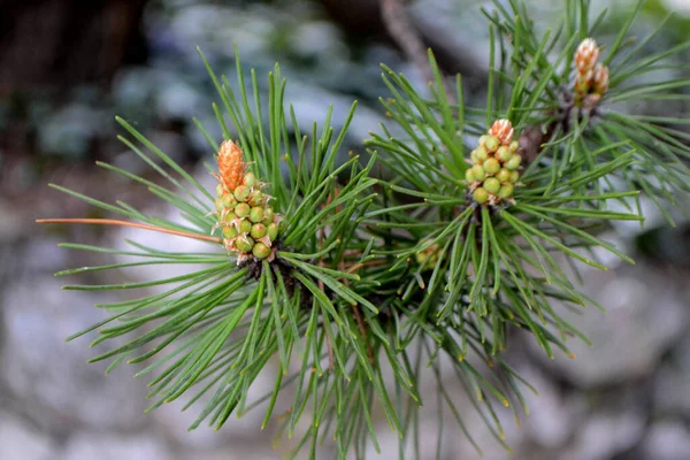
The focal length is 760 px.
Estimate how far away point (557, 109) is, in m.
0.307
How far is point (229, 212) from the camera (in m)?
0.245
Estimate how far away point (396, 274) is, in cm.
28.8
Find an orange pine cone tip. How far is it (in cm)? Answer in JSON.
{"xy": [230, 166], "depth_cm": 23.6}
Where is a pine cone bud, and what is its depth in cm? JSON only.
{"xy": [495, 166], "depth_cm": 25.5}
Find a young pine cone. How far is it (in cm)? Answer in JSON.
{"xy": [244, 208], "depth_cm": 24.5}
